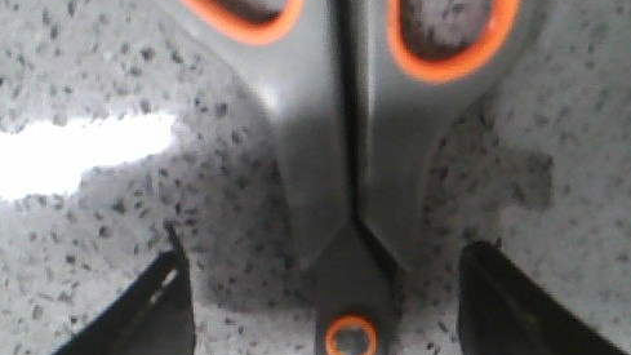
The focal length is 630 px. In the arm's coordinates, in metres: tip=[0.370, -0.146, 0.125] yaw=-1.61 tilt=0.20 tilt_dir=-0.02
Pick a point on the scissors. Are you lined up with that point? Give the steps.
Scissors: pixel (359, 109)
Where the gripper would land: (328, 273)
Gap right in the picture ≈ 0.007 m
Gap up in the picture ≈ 0.033 m
Picture right, in the arm's axes = (cos(yaw), sin(yaw)) = (cos(-1.61), sin(-1.61)) = (-0.039, -0.999)
Picture up, in the arm's axes = (-sin(yaw), cos(yaw)) = (0.999, -0.039)
Move = gap right × picture right + gap up × picture up = 0.007 × (-0.039, -0.999) + 0.033 × (0.999, -0.039) = (0.033, -0.008) m
New position = tip + move = (0.370, -0.146) + (0.033, -0.008) = (0.403, -0.154) m
Distance to move = √(0.033² + (-0.008)²) = 0.034 m
Lined up (within 0.02 m)? 0.034 ≥ 0.02, so no
